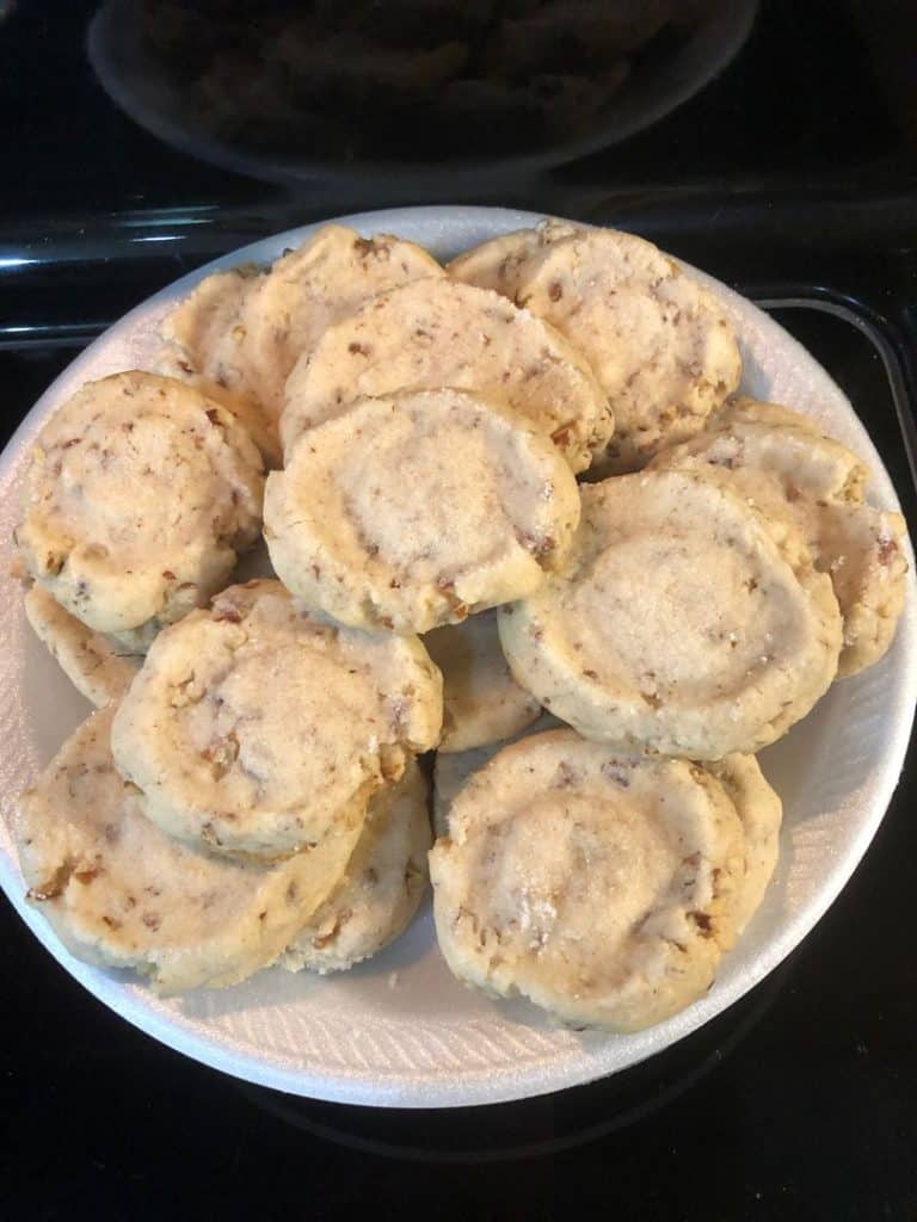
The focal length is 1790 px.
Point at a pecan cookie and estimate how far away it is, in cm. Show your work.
Pixel: (677, 621)
Edge pixels: (502, 611), (838, 630)
Span in pixels = √((838 − 502)² + (630 − 611)²) = 337 px
Physical span ≈ 7.8 cm
Depth = focal length × physical span ÷ span in pixels = 1790 × 7.8 ÷ 337 = 41.4 cm
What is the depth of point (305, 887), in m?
0.416
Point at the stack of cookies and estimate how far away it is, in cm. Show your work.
Pixel: (445, 619)
Edge pixels: (23, 797), (892, 516)
Span in pixels = √((892 − 23)² + (797 − 516)²) = 913 px
Physical span ≈ 21.5 cm
Depth = focal length × physical span ÷ span in pixels = 1790 × 21.5 ÷ 913 = 42.2 cm
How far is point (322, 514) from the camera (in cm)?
41.4
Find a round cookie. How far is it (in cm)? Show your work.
Pixel: (158, 878)
Edge pixels: (20, 822), (295, 932)
Span in pixels = √((295 − 20)² + (932 − 822)²) = 296 px
Physical span ≈ 6.9 cm
Depth = focal length × physical span ÷ span in pixels = 1790 × 6.9 ÷ 296 = 41.7 cm
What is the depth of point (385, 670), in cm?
41.4
